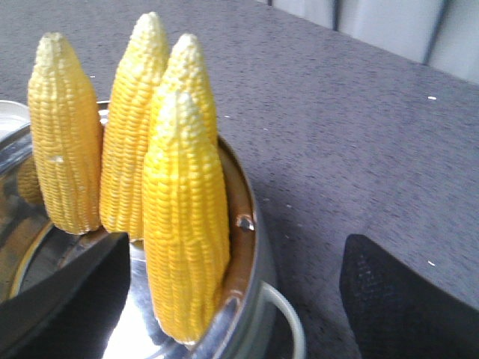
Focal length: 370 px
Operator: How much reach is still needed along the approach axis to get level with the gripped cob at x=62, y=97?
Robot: I'd say 0.134 meters.
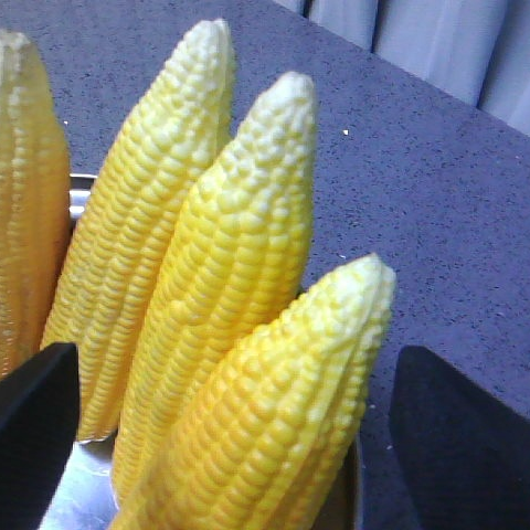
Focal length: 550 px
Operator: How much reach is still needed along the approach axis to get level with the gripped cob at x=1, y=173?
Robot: I'd say 0.069 meters.
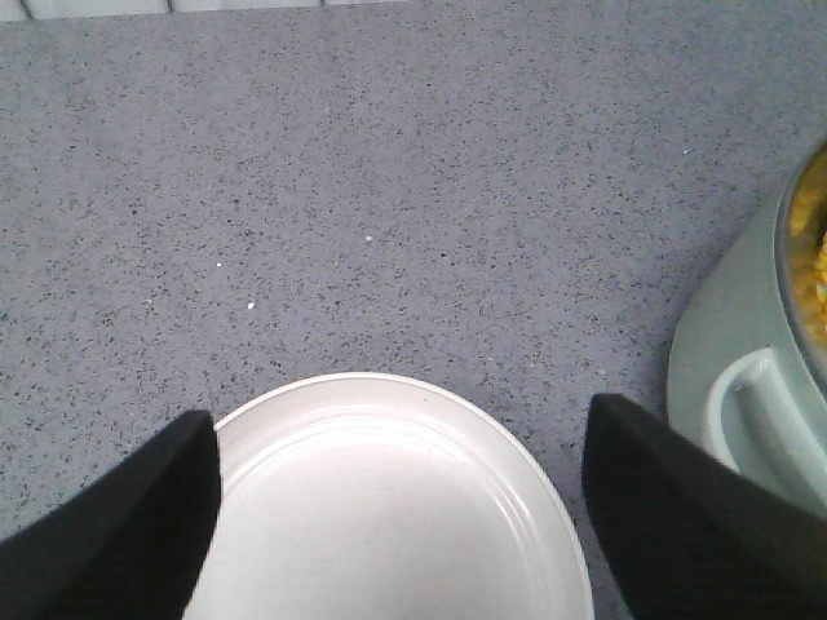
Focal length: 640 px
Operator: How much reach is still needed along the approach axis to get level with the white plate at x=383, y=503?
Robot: I'd say 0.145 meters.
